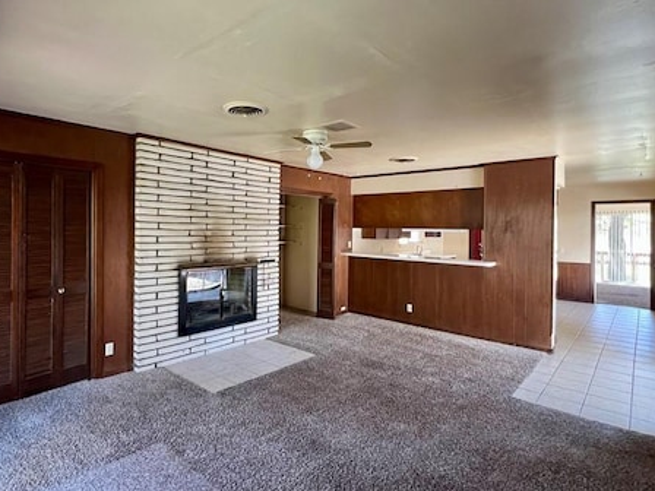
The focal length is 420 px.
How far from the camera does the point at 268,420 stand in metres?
3.15

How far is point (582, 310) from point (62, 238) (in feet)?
27.4

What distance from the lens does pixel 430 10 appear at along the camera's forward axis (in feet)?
5.72

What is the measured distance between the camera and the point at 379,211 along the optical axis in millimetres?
7028

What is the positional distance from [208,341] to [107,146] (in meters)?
2.38

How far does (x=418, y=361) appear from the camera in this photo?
186 inches

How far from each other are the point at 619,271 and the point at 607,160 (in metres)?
5.14

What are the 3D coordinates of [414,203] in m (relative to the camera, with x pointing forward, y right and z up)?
(6.64, 1.30, 0.66)

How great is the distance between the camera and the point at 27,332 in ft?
10.7

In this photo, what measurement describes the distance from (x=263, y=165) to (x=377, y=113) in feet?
8.08

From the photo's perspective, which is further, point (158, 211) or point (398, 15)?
point (158, 211)

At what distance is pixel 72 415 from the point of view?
119 inches

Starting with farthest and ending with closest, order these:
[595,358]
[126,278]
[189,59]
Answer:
[595,358] → [126,278] → [189,59]

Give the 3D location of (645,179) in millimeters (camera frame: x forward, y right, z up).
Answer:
(8146, 5638, 1215)

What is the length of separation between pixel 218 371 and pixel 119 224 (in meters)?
1.78

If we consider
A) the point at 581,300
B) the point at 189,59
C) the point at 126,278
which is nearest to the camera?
the point at 189,59

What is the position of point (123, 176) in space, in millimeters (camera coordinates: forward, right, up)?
(3900, -2033, 690)

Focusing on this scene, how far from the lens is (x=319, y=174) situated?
21.5ft

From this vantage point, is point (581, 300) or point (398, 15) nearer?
point (398, 15)

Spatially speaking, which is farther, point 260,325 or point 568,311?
point 568,311

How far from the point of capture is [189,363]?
14.4 ft

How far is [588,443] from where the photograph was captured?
122 inches

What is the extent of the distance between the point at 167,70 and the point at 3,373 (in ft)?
9.16
